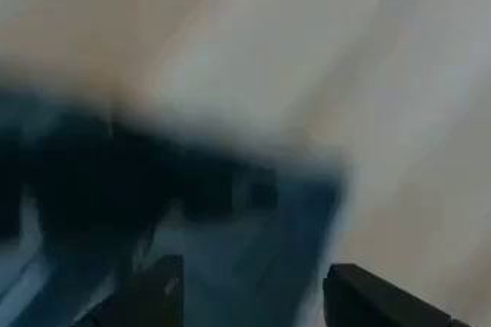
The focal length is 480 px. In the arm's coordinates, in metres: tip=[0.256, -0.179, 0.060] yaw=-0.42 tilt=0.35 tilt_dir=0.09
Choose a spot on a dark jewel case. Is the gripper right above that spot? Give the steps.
Dark jewel case: pixel (135, 243)
Spot straight below the gripper: (190, 221)
Gap right in the picture ≈ -0.019 m
Gap up in the picture ≈ -0.006 m
Picture right, in the arm's axes = (cos(yaw), sin(yaw)) = (cos(-0.42), sin(-0.42)) = (0.913, -0.408)
Picture up, in the arm's axes = (-sin(yaw), cos(yaw)) = (0.408, 0.913)
Move = gap right × picture right + gap up × picture up = -0.019 × (0.913, -0.408) + (-0.006) × (0.408, 0.913) = (-0.020, 0.002) m
Goal = tip + move = (0.256, -0.179) + (-0.020, 0.002) = (0.236, -0.177) m
Distance to move = √((-0.020)² + 0.002²) = 0.02010 m
Lined up (within 0.02 m)? 0.02010 ≥ 0.02, so no
